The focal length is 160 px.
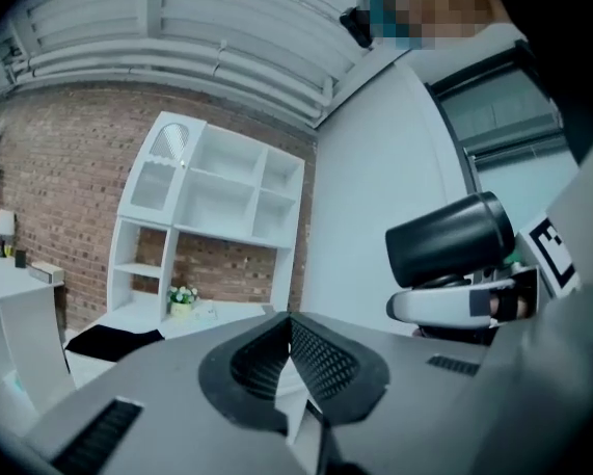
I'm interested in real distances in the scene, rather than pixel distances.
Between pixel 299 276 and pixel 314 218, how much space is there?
55.0cm

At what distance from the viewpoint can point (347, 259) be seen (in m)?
1.045

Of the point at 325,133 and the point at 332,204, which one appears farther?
the point at 325,133

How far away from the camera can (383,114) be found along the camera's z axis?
91.6 centimetres

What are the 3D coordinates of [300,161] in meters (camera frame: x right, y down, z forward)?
(0.034, -0.564, 1.095)

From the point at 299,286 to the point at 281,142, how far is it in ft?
4.527

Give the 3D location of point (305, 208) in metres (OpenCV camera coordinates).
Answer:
(0.089, -0.277, 1.468)

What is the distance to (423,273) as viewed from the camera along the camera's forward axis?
12.7 centimetres

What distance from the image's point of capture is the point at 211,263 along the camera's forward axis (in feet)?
3.309

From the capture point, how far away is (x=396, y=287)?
0.732 metres

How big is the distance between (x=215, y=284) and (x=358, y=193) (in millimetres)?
1205

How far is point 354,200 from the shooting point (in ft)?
3.543

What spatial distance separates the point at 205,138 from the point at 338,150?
1106mm

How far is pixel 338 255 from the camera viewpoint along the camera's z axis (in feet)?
3.678

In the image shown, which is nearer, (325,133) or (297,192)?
(297,192)

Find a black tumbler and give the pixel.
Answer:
(446,244)

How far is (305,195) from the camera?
4.868 feet
